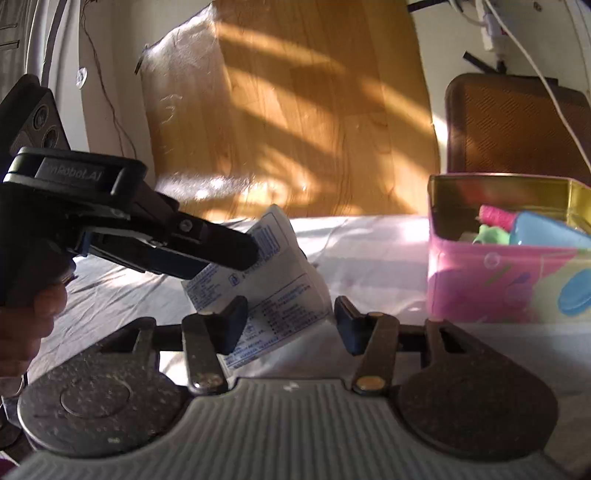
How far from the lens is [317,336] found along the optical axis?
21.8 cm

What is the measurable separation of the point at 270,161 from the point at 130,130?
21.23 inches

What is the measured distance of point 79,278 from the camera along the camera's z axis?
0.413 m

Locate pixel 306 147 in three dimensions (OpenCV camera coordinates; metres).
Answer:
(0.037, -0.193, 0.574)

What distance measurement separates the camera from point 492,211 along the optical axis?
0.265 meters

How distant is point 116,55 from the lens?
660 mm

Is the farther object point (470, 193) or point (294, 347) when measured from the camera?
point (470, 193)

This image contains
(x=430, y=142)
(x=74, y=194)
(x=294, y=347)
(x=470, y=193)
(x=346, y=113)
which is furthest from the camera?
(x=346, y=113)

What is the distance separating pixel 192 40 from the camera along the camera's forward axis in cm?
54.6

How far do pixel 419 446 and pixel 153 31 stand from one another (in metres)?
0.960

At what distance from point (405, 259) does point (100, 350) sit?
31.8 cm

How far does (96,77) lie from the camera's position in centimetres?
63.3

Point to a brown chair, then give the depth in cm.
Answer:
[513,122], 34.8 cm

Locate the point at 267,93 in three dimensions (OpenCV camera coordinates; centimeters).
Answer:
(-4.8, -31.4, 54.8)

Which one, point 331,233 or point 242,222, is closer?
point 331,233

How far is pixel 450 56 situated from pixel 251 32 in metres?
0.419

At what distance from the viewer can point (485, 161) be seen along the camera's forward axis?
0.408 m

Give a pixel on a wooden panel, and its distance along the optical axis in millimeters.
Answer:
(313, 111), 532 millimeters

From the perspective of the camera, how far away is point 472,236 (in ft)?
1.083
